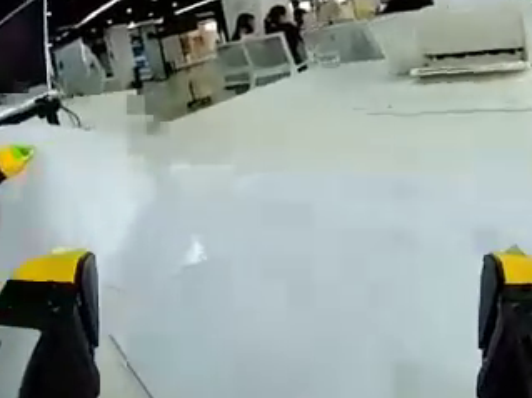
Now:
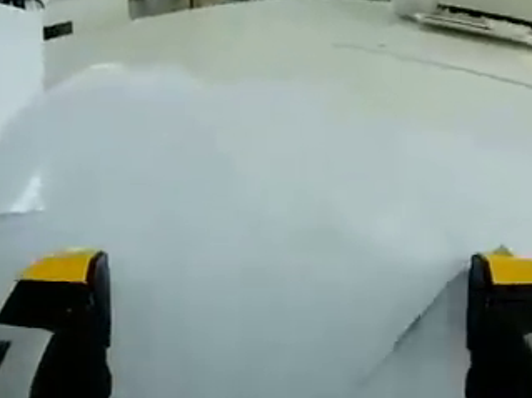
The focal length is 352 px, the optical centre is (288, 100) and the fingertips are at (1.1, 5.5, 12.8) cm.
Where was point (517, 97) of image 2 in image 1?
[509, 123]
